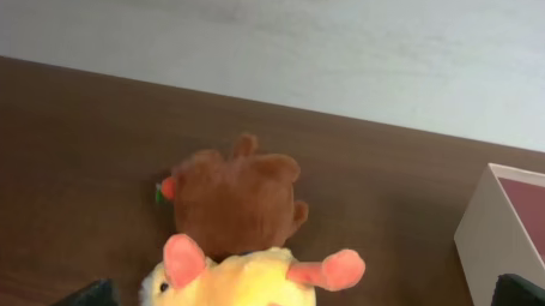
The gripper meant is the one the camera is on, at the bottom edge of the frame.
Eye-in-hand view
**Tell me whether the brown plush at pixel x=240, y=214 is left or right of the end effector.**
Left

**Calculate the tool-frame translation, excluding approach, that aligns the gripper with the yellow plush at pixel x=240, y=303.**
3.9 cm to the left / 9.7 cm down

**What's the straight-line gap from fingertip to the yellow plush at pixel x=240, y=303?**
~13.8 cm

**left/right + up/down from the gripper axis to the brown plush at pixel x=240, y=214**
5.2 cm to the left / 9.2 cm down

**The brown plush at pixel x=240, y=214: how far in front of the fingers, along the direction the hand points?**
~17.0 cm

